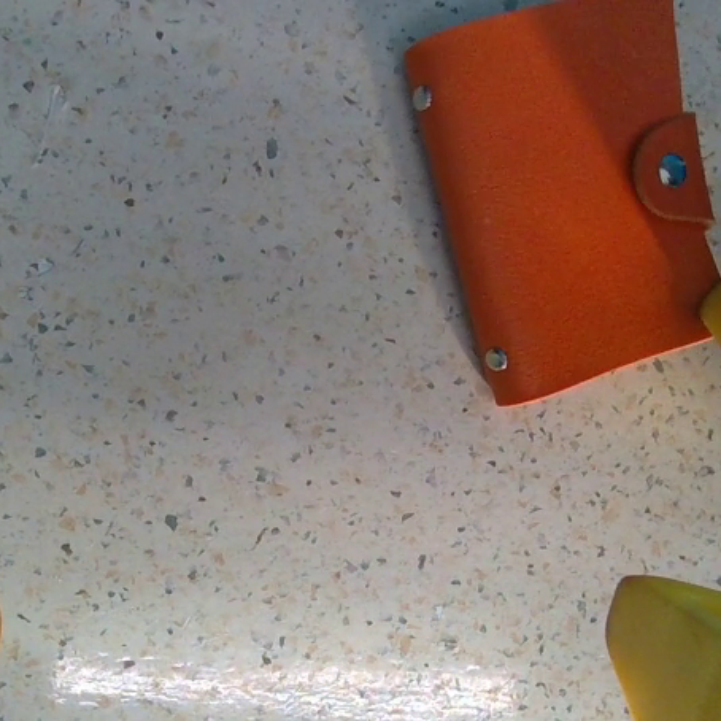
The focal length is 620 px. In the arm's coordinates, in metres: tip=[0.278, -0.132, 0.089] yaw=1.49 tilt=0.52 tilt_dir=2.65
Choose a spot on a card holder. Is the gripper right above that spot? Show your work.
Card holder: pixel (558, 131)
Spot straight below the gripper: (239, 504)
Offset right in the picture ≈ 0.085 m
Offset up in the picture ≈ 0.103 m
Picture right, in the arm's axes = (cos(yaw), sin(yaw)) = (cos(1.49), sin(1.49)) = (0.081, 0.997)
Picture up, in the arm's axes = (-sin(yaw), cos(yaw)) = (-0.997, 0.081)
Move = offset right * picture right + offset up * picture up = 0.085 * (0.081, 0.997) + 0.103 * (-0.997, 0.081) = (-0.096, 0.093) m
Target = tip + move = (0.278, -0.132) + (-0.096, 0.093) = (0.182, -0.039) m
Distance to move = sqrt((-0.096)^2 + 0.093^2) = 0.134 m
Lined up (within 0.02 m)? 0.134 >= 0.02, so no
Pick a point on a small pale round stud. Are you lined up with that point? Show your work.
Small pale round stud: pixel (494, 358)
Spot straight below the gripper: (239, 504)
Offset right in the picture ≈ 0.072 m
Offset up in the picture ≈ 0.041 m
Picture right, in the arm's axes = (cos(yaw), sin(yaw)) = (cos(1.49), sin(1.49)) = (0.081, 0.997)
Picture up, in the arm's axes = (-sin(yaw), cos(yaw)) = (-0.997, 0.081)
Move = offset right * picture right + offset up * picture up = 0.072 * (0.081, 0.997) + 0.041 * (-0.997, 0.081) = (-0.035, 0.075) m
Target = tip + move = (0.278, -0.132) + (-0.035, 0.075) = (0.243, -0.057) m
Distance to move = sqrt((-0.035)^2 + 0.075^2) = 0.083 m
Lined up (within 0.02 m)? 0.083 >= 0.02, so no
